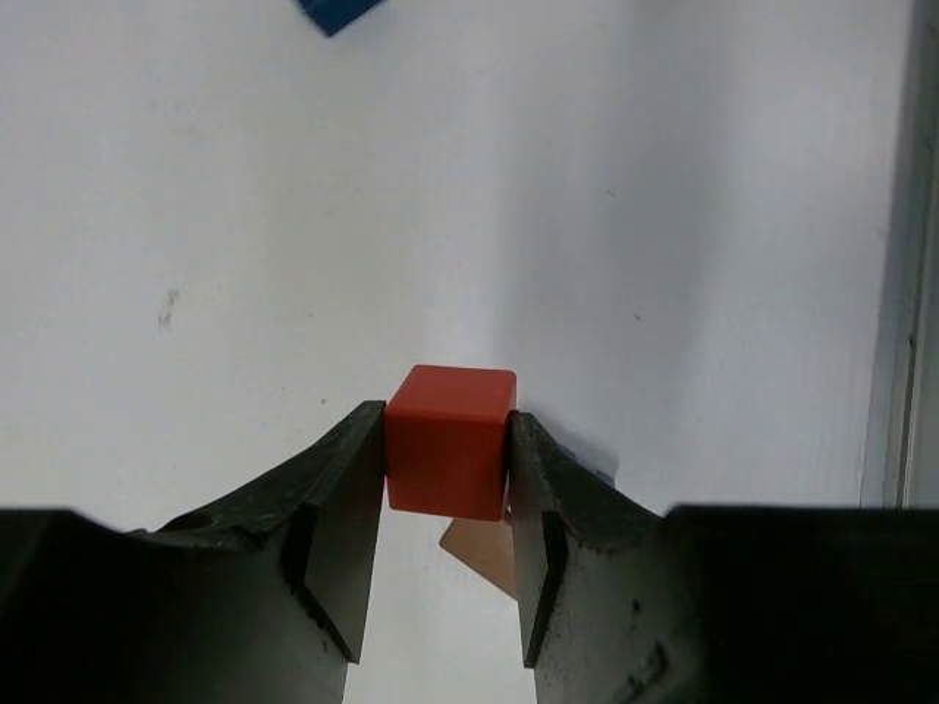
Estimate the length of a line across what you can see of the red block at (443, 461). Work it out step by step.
Actual size ≈ 3.9 cm
Opposite edges: (438, 513), (454, 368)
Size in the image = √((454 - 438)² + (513 - 368)²) = 146 px
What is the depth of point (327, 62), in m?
0.32
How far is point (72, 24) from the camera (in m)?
0.35
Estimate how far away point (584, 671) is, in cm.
6.5
